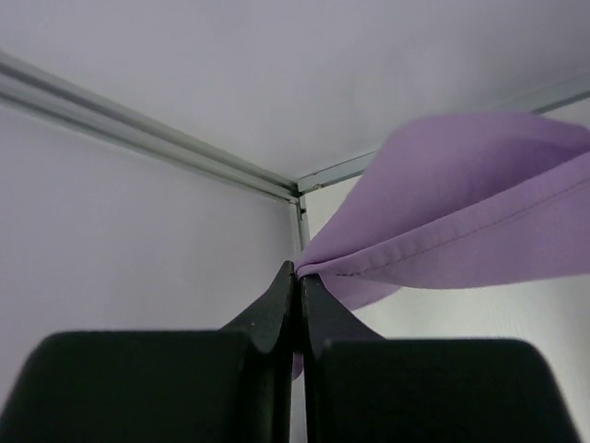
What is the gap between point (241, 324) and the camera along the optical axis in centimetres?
8.4

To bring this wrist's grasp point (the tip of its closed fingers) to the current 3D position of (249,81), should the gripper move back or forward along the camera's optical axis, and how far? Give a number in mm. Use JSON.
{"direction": "forward", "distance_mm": 204}

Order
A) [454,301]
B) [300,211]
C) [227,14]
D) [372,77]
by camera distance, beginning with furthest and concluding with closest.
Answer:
[300,211]
[454,301]
[372,77]
[227,14]

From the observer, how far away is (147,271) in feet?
1.264

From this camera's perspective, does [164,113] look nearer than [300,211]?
Yes

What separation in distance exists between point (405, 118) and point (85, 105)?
1.164 ft

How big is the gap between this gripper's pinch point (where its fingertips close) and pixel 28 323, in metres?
0.263

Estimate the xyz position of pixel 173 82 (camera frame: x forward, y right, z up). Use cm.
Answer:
(34.2, -12.0, 13.4)

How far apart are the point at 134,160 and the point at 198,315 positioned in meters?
0.193

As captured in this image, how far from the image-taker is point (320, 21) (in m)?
0.290

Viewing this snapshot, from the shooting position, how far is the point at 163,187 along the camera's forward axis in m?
0.426

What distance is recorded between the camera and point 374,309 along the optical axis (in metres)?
0.479

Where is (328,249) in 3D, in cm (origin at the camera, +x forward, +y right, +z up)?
(14.6, 1.1, -1.1)

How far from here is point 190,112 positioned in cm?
39.1

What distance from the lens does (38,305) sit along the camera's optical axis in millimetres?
295

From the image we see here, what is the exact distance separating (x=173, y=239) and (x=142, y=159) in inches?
3.87

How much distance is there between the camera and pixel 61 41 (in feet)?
0.926

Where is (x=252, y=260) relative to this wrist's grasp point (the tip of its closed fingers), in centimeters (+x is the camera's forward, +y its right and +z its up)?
(38.2, -6.9, -3.7)

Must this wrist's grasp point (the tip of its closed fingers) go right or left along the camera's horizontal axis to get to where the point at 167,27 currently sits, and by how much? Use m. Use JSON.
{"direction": "left", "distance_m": 0.102}

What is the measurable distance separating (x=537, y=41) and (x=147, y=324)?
1.555 ft

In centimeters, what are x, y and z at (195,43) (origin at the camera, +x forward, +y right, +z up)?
(29.9, -8.7, 14.9)

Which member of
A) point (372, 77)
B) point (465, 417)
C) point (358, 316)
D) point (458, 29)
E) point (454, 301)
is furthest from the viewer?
point (358, 316)

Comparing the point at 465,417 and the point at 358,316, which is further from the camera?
the point at 358,316

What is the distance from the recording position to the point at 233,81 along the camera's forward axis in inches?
13.82

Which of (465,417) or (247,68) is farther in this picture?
(247,68)

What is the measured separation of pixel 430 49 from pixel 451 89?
0.082 meters

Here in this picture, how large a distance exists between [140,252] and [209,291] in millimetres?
104
